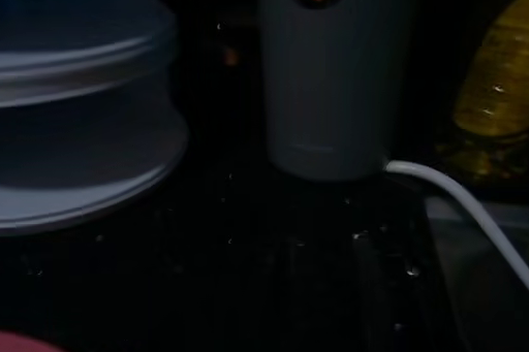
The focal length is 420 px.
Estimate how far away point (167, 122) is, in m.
0.372
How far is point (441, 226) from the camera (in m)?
0.342
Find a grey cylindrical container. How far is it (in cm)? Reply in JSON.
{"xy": [334, 52], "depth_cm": 27.6}
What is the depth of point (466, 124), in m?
0.358
